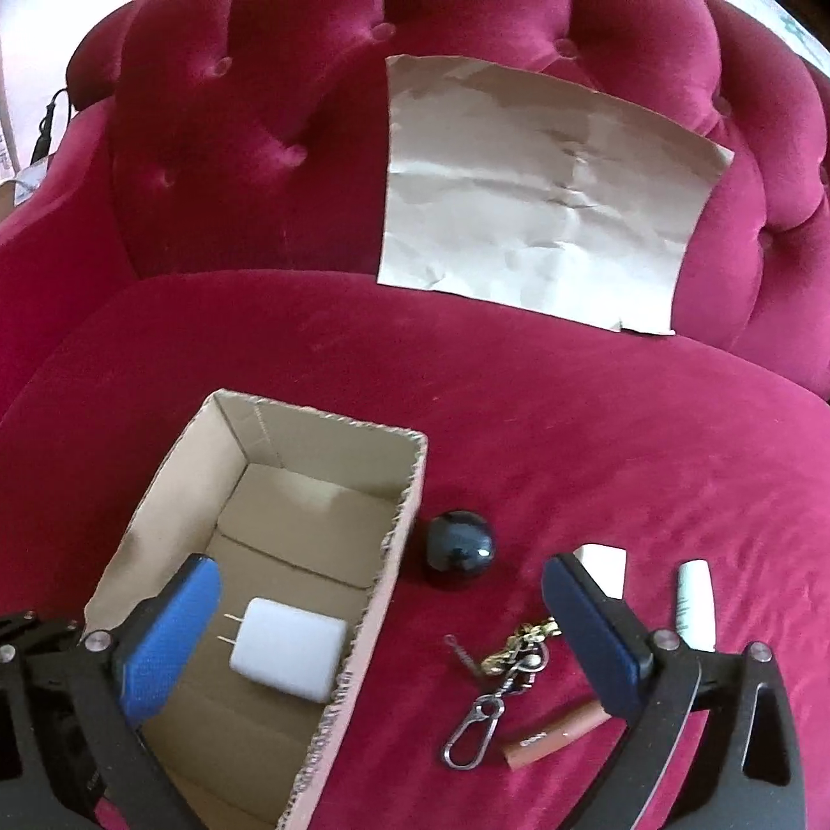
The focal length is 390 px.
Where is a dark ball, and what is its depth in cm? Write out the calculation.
Pixel: (460, 546)
Edges: (424, 543), (495, 543)
Apparent span = 495 - 424 = 71 px
Actual span ≈ 3.4 cm
Distance = focal length * actual span / apparent span = 390 * 3.4 / 71 = 18.7 cm
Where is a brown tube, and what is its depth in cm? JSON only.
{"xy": [558, 741], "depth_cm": 13.9}
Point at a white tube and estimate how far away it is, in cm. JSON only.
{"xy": [695, 604], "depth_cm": 16.2}
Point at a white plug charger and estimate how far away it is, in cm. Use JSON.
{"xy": [290, 655], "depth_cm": 15.7}
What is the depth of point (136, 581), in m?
0.155
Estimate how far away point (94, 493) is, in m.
0.238
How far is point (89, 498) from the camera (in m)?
0.235
